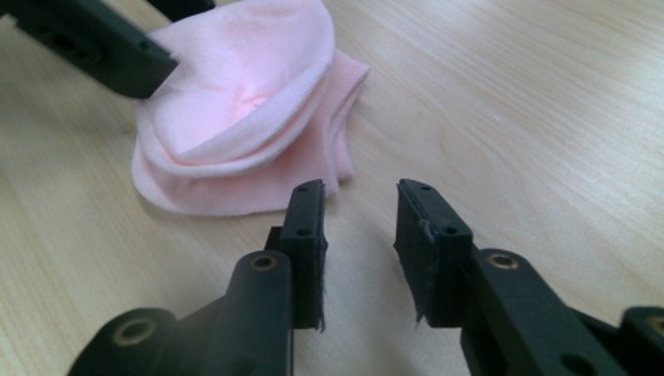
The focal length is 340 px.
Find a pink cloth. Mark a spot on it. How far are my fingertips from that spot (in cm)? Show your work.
Where the fingertips would meet: at (358, 207), depth ≈ 11.2 cm
Pink cloth: at (274, 58), depth ≈ 12.7 cm
Forward = object depth − fingertip depth = 12.7 − 11.2 = 1.5 cm
Right of the fingertips ≈ -3.0 cm
Down from the fingertips ≈ -5.5 cm
Straight-line distance = √(forward² + right² + down²) = √(1.5² + (-3.0)² + (-5.5)²) = 6.4 cm
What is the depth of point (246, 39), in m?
0.133
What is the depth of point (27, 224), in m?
0.114
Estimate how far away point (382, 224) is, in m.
0.123
